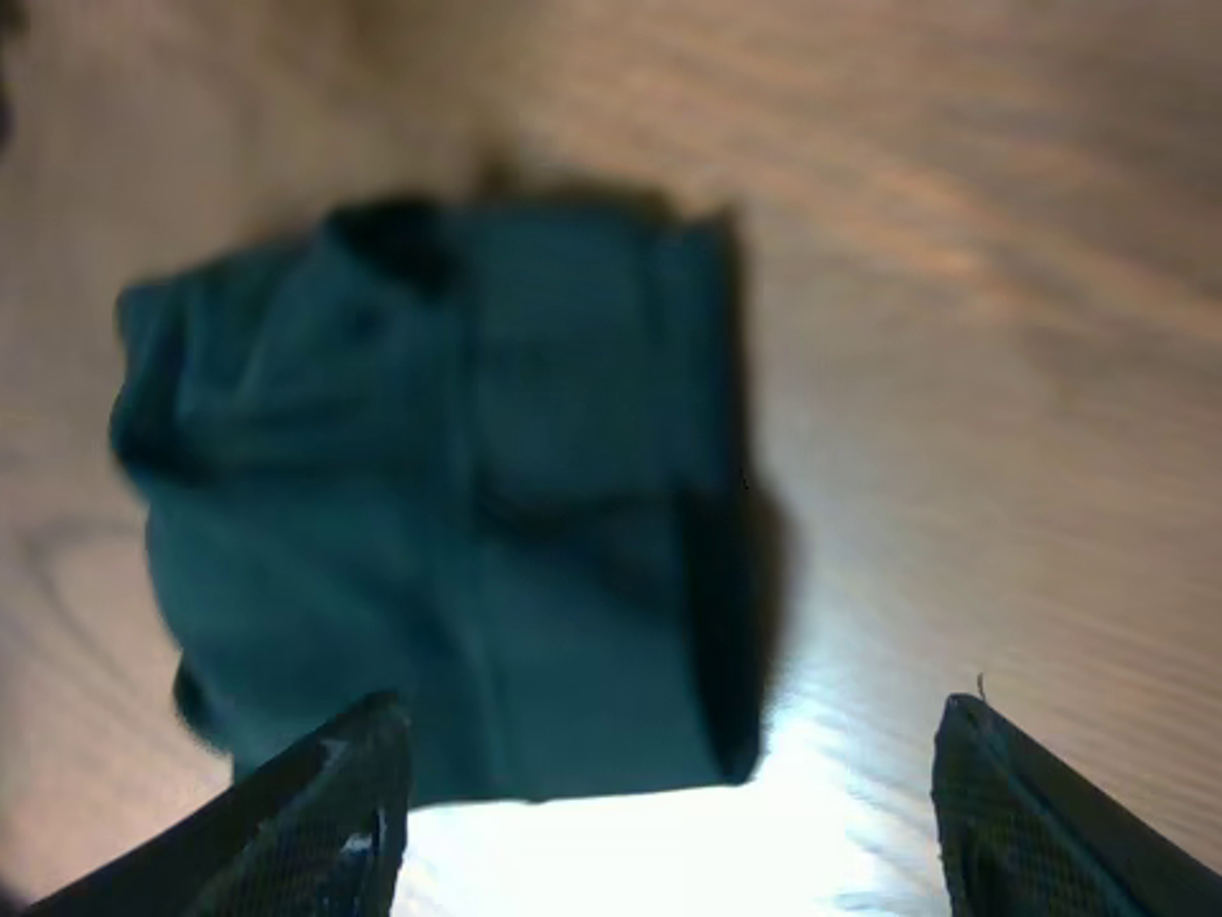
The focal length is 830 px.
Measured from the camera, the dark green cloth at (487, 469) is two hundred fifty millimetres away.
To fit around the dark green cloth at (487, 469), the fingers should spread one hundred eighty-nine millimetres.
